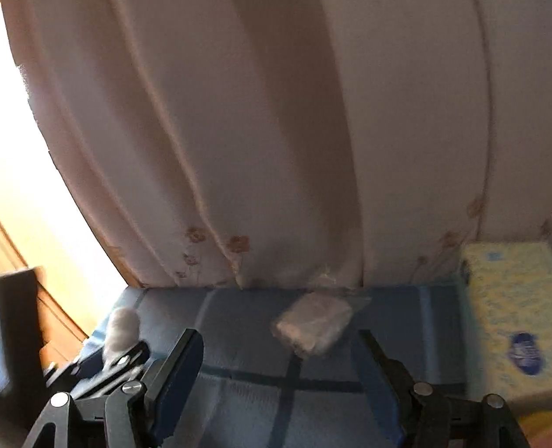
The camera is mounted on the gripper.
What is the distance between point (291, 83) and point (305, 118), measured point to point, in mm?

24 mm

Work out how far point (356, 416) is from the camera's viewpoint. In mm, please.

127 mm

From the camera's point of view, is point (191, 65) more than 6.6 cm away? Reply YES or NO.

YES

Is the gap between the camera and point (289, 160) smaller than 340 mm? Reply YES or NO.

YES

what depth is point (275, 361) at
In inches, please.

6.9 in

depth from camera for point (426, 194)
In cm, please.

16.8 cm

